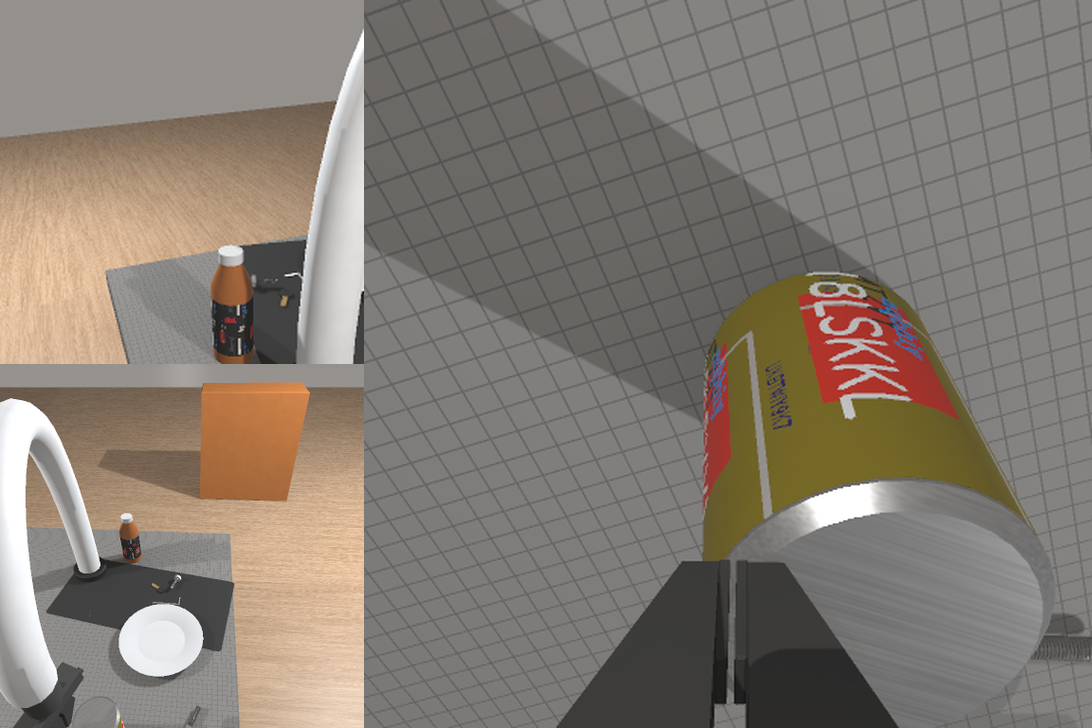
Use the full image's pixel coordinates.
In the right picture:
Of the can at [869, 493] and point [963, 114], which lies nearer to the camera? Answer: The can at [869, 493], by the look of it.
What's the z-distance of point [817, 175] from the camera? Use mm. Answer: 224 millimeters or so.
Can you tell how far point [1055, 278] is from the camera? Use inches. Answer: Point [1055, 278] sits about 10 inches away.
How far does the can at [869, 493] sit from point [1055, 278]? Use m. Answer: ~0.13 meters
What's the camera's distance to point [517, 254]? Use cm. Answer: The depth is 23 centimeters.
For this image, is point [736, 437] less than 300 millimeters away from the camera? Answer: yes
